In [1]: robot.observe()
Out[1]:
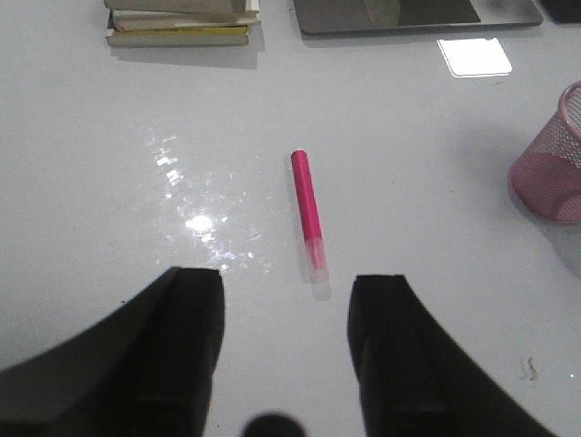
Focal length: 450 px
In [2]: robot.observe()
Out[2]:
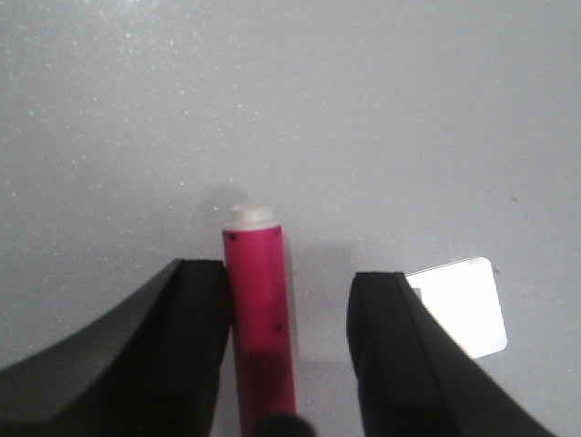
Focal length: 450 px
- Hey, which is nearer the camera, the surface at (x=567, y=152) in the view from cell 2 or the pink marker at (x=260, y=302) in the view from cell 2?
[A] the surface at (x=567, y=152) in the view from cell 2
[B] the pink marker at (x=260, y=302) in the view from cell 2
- B
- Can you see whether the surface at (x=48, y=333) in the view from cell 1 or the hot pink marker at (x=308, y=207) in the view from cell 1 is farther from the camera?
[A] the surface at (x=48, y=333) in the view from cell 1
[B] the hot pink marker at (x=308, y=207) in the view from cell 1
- B
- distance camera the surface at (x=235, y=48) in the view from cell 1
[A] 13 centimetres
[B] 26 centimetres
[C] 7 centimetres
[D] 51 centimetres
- D
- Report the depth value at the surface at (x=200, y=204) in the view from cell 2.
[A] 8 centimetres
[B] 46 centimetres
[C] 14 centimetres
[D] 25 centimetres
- C
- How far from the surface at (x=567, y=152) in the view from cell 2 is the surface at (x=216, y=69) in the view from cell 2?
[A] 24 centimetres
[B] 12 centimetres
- B
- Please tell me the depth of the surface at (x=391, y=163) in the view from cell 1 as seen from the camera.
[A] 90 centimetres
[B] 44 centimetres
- B
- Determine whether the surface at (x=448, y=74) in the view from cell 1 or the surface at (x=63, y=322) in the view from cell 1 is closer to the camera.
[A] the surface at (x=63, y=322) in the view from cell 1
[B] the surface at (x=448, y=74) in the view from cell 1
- A
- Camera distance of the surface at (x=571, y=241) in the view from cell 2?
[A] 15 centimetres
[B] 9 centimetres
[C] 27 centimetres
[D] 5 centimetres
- A
